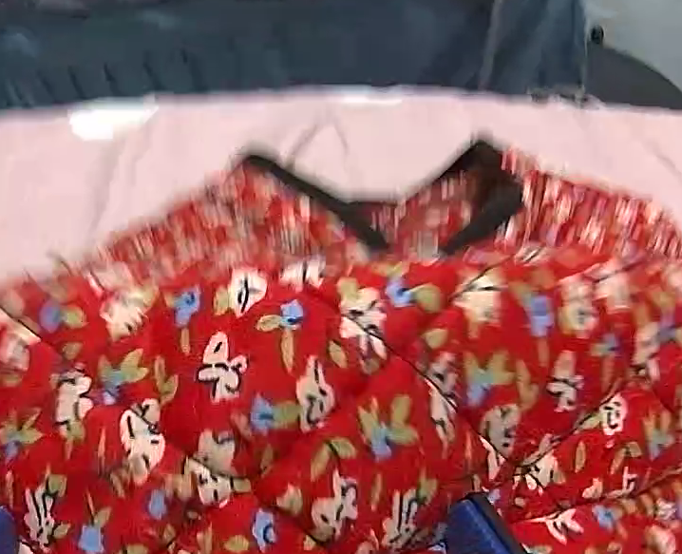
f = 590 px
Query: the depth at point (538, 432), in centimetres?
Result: 11.9cm.
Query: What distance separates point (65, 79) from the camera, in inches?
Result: 39.9in.
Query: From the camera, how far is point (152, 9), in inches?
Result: 34.5in.
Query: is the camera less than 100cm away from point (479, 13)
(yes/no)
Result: Yes.
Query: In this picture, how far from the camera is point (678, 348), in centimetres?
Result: 13.0cm.
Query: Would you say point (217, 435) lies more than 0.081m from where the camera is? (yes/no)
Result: Yes.
